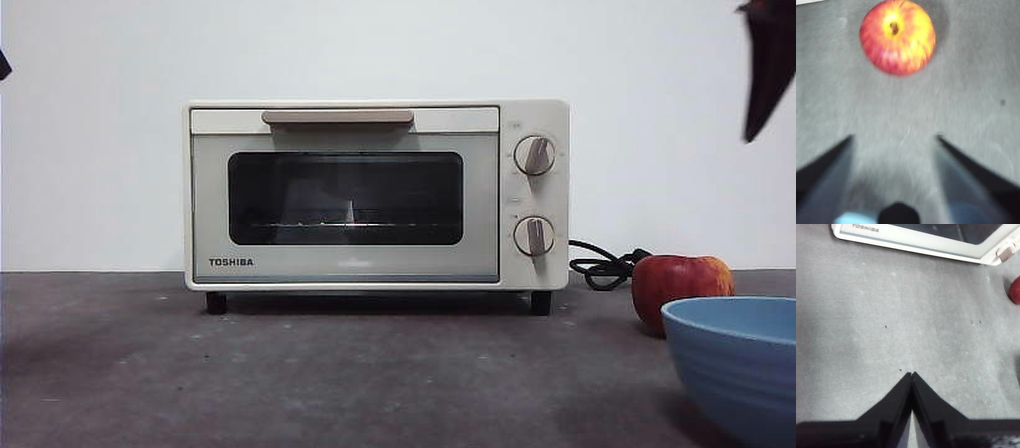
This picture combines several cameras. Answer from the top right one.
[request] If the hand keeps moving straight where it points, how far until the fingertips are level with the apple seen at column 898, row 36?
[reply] 11.4 cm.
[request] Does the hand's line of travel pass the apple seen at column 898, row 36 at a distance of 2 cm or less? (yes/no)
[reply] No.
